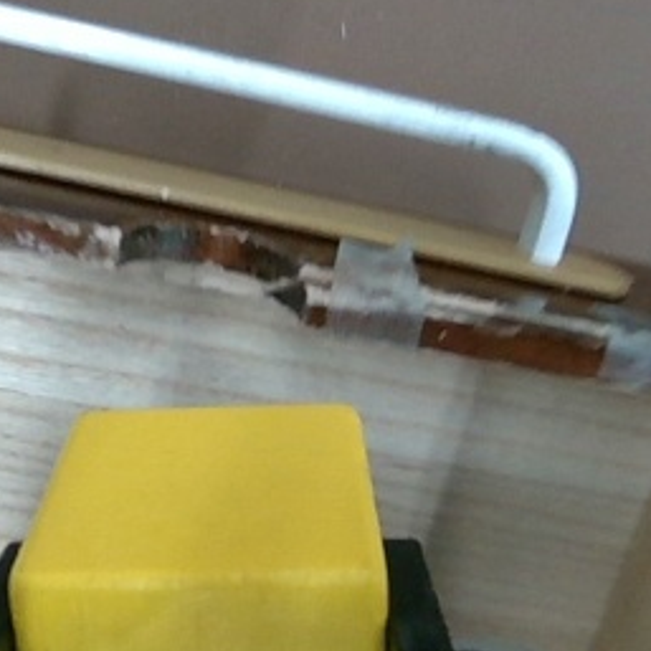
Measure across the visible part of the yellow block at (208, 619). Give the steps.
True size ≈ 4.7 cm
Endpoints: (16, 619), (383, 619)
Apparent size = 383 - 16 = 367 px
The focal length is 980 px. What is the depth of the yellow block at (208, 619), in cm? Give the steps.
Distance from the camera = focal length · true size / apparent size = 980 · 4.7 / 367 = 12.6 cm
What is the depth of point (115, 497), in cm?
14.2
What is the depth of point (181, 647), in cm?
12.5
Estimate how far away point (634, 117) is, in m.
0.39
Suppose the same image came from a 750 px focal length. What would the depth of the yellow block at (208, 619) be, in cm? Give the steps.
Distance from the camera = focal length · true size / apparent size = 750 · 4.7 / 367 = 9.6 cm
